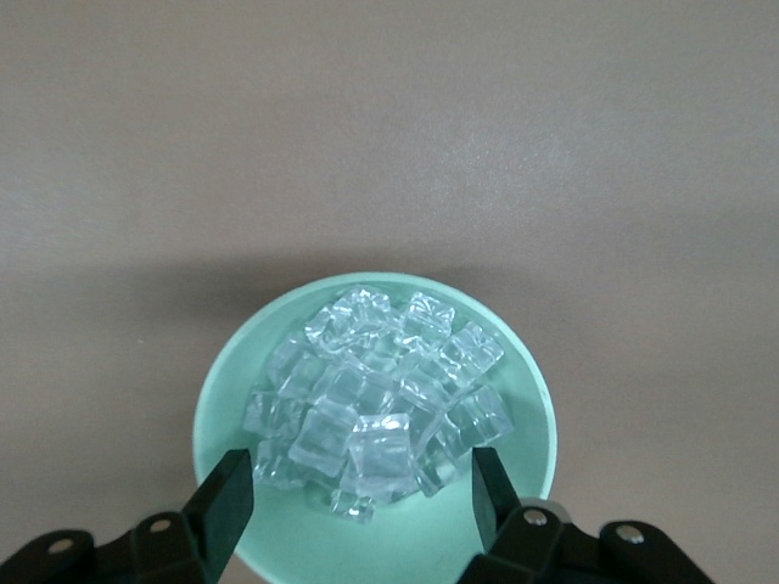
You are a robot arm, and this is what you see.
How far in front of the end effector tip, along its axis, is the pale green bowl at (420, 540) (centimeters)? 3.1 centimeters
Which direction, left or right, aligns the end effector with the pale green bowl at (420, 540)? Right
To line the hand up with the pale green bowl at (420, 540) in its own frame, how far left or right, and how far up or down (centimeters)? Right by 2.3 centimeters / down by 5.0 centimeters
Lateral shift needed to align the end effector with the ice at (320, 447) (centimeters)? Left by 2.0 centimeters
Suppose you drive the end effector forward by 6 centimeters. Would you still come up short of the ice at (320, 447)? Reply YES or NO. NO
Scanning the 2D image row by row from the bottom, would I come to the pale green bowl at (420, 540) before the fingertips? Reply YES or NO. YES
